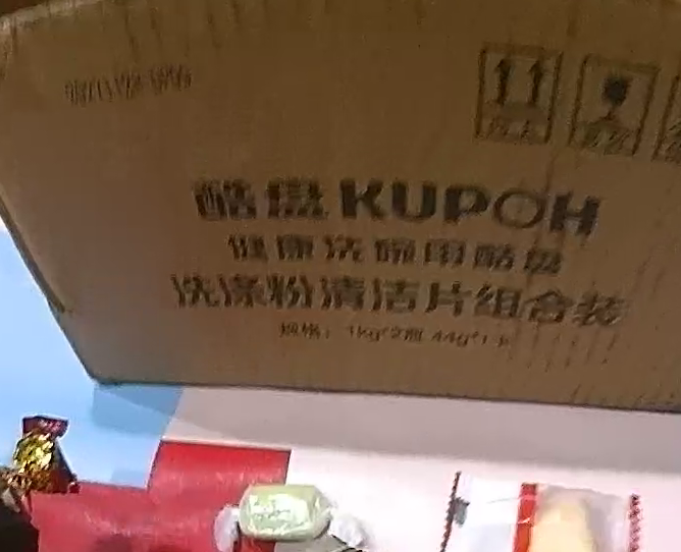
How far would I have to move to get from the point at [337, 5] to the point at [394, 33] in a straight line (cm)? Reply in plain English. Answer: Around 1.3 cm, point to point.
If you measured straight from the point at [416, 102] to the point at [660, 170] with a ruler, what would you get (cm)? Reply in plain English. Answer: approx 5.9 cm
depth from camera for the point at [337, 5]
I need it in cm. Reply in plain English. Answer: Roughly 12.2 cm from the viewpoint.
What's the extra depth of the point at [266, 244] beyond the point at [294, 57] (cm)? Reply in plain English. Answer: Roughly 4.0 cm farther from the camera.
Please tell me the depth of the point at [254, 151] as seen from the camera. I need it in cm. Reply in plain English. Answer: 14.9 cm or so.
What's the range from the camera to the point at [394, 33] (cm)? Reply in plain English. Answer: Roughly 12.5 cm from the viewpoint.
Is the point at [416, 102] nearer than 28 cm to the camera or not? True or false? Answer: True
